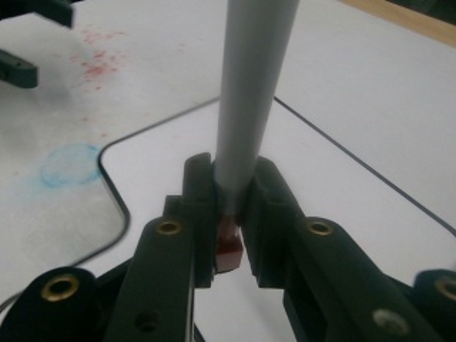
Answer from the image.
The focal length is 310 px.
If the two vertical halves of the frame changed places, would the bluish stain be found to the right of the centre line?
yes
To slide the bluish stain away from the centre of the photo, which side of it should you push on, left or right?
right
